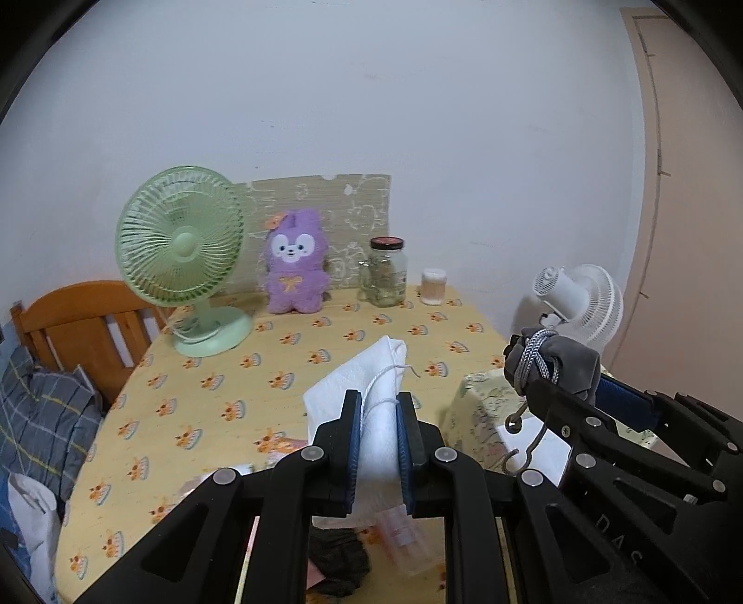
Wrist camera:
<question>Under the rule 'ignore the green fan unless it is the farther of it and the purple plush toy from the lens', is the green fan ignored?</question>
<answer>yes</answer>
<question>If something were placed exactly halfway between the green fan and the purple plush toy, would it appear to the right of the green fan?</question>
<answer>yes</answer>
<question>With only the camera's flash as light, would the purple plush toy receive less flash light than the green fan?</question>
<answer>yes</answer>
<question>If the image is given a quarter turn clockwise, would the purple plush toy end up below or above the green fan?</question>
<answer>below</answer>
